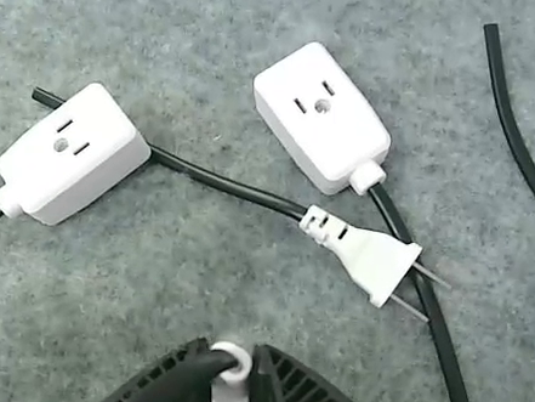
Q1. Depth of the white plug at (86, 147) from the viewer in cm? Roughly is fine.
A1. 19 centimetres.

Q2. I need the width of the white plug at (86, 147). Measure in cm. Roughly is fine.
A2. 3 centimetres.

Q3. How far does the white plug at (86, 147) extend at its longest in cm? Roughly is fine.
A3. 5 centimetres.

